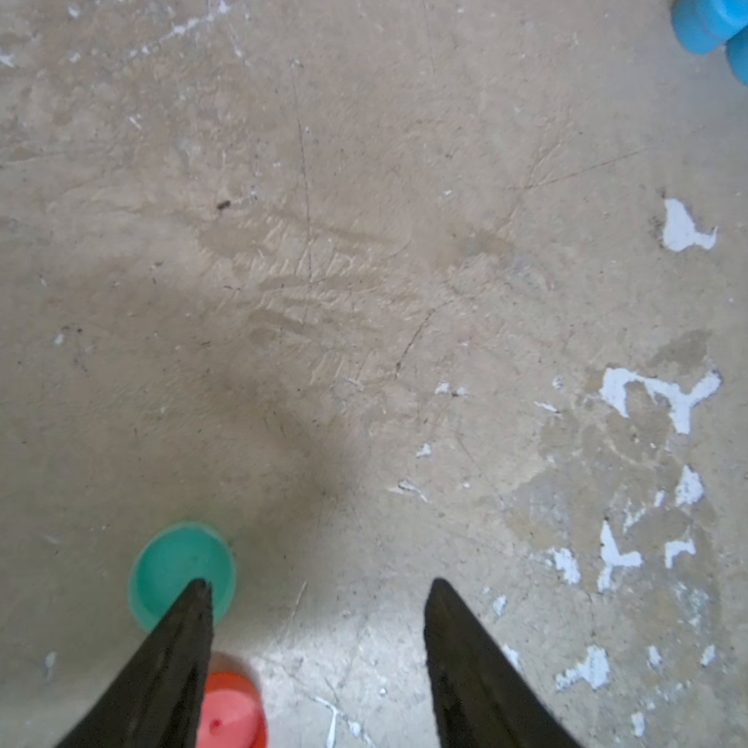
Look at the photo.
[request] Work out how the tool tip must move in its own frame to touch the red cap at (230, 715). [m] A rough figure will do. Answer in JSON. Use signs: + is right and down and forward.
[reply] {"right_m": -0.02, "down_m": 0.04, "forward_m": 0.00}
